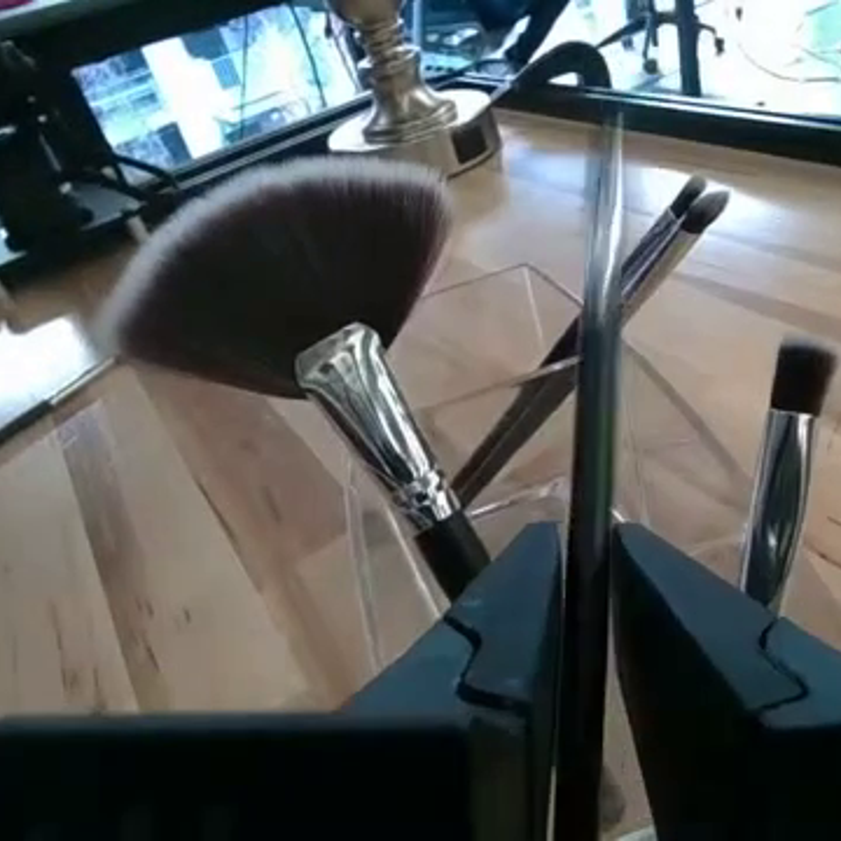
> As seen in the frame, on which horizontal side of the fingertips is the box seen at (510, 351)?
left
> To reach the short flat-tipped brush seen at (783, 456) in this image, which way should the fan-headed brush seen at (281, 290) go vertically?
down
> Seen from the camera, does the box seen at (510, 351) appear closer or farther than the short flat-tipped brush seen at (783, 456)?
farther
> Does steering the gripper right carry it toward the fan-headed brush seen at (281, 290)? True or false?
false
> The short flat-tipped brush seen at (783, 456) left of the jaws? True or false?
false
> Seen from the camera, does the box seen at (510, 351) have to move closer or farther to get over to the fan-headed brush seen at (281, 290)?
closer
